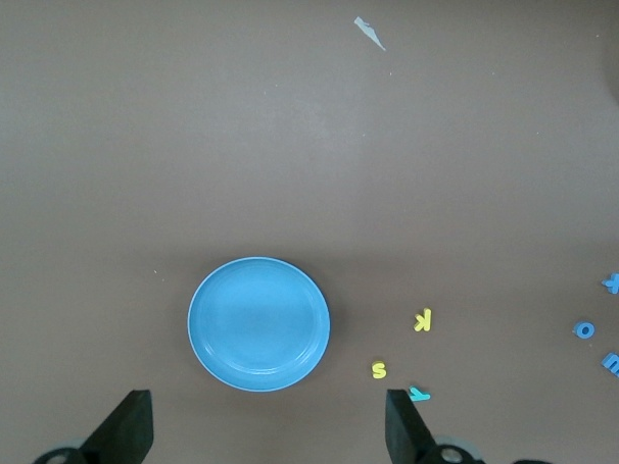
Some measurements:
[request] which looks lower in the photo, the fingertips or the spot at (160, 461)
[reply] the spot at (160, 461)
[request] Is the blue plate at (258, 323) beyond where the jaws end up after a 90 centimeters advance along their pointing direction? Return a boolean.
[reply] false
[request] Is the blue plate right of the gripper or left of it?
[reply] left
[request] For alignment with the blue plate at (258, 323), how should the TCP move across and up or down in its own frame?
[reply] 4.3 centimeters to the left; 8.1 centimeters down
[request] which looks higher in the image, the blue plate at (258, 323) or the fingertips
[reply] the blue plate at (258, 323)
